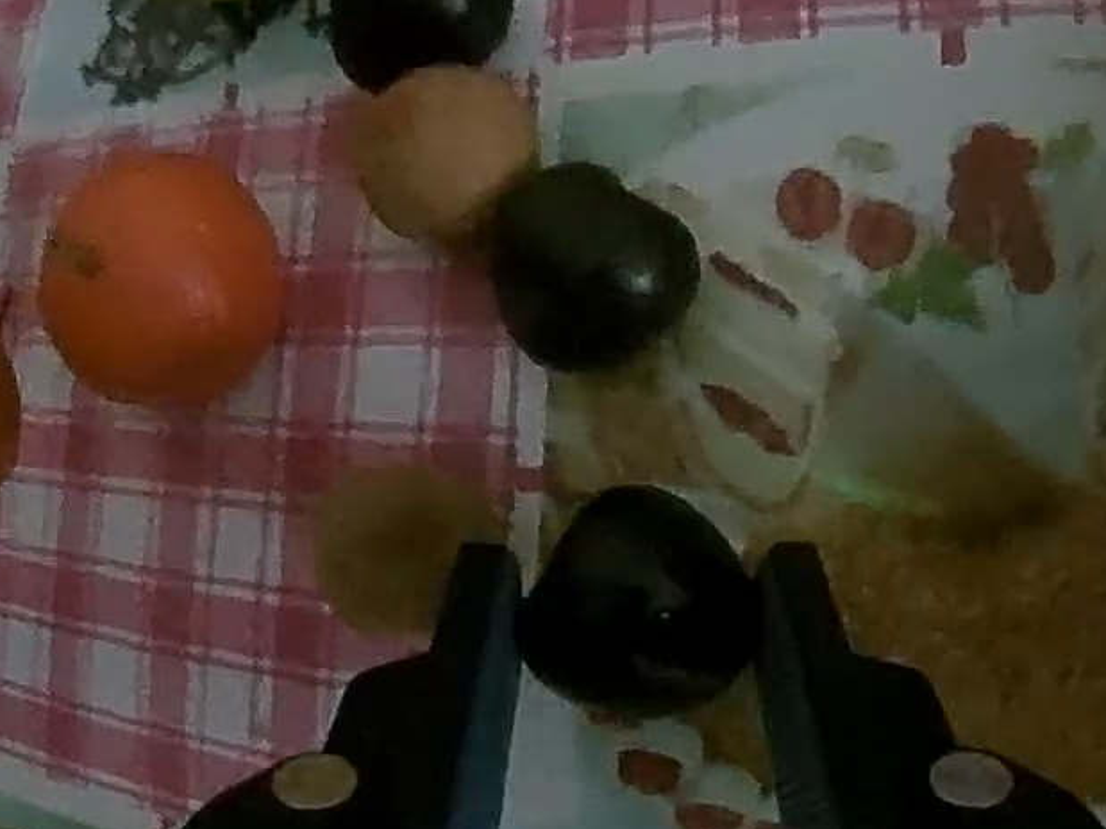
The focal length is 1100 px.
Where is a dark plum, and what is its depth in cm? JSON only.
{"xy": [640, 601], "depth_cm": 11.5}
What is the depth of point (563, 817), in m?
0.136
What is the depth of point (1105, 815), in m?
0.115
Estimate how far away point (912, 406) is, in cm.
13.5
